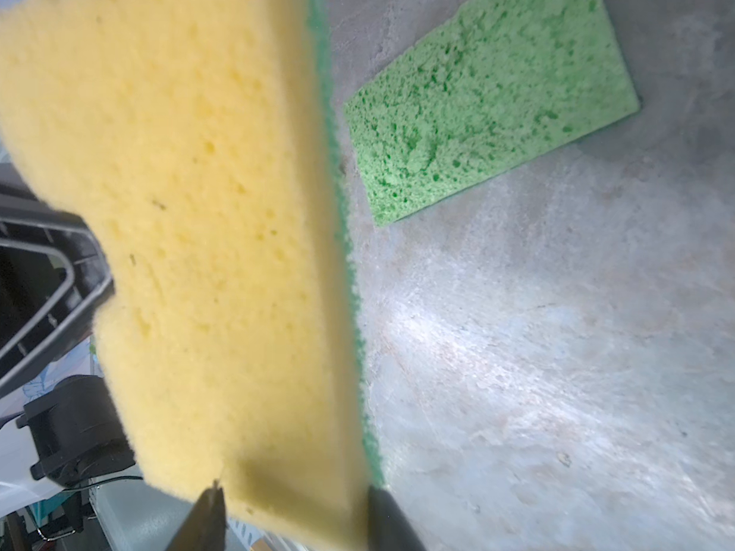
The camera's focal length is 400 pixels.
Comparing the spot at pixel (423, 109) and the spot at pixel (87, 76), the more distant object is the spot at pixel (423, 109).
The front-to-back separation from the spot at pixel (571, 129) back to the spot at pixel (53, 452) is 12.5cm.
Relative to the camera, the spot at pixel (506, 31) sits at a depth of 18.3cm.
